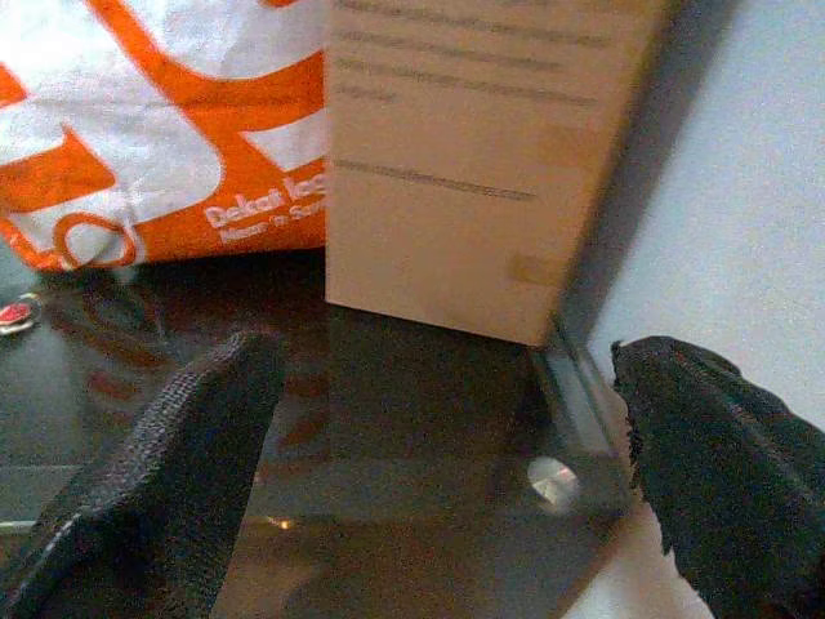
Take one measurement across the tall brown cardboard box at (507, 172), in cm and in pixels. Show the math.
True size ≈ 18.0 cm
Opposite edges: (329, 171), (609, 173)
Size in the image = sqrt((609 - 329)^2 + (173 - 171)^2) = 280 px
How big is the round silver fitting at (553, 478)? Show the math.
True size ≈ 3.5 cm
Opposite edges: (543, 457), (568, 511)
Size in the image = sqrt((568 - 543)^2 + (511 - 457)^2) = 60 px
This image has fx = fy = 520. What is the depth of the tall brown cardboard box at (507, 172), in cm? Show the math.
Depth = focal length * true size / size in the image = 520 * 18.0 / 280 = 33.4 cm
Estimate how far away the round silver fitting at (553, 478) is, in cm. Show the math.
Depth = focal length * true size / size in the image = 520 * 3.5 / 60 = 30.3 cm
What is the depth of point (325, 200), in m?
0.398
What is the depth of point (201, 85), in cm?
33.2
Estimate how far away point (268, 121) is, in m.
0.353
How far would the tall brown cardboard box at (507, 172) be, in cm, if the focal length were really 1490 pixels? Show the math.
Depth = focal length * true size / size in the image = 1490 * 18.0 / 280 = 95.8 cm
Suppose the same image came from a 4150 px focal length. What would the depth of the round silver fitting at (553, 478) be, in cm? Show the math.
Depth = focal length * true size / size in the image = 4150 * 3.5 / 60 = 242.1 cm
